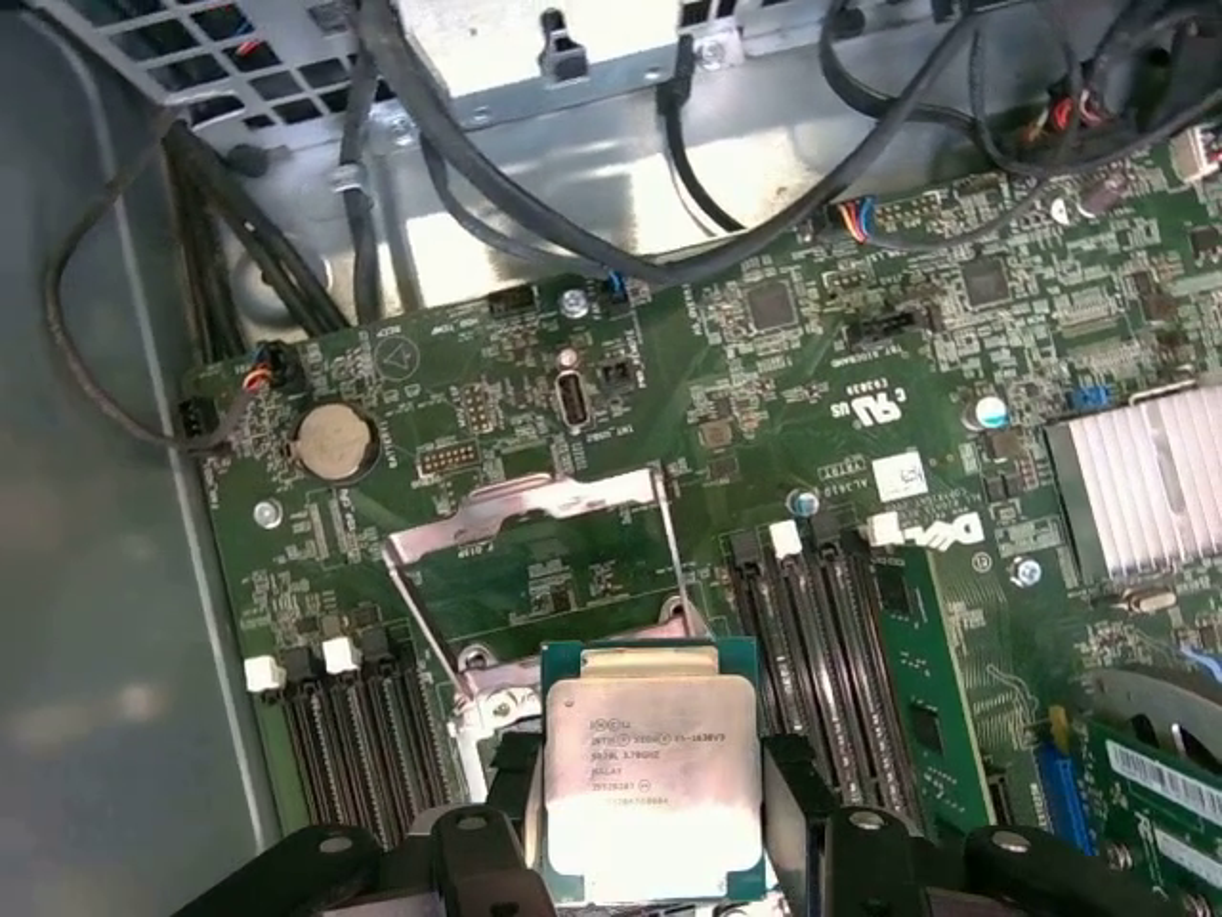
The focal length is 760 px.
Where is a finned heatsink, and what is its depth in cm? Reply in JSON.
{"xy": [1137, 488], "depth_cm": 19.2}
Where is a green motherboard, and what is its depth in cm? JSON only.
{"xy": [764, 384], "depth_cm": 20.5}
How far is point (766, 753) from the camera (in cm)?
14.3
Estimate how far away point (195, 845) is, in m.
0.172
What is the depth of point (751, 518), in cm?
20.4
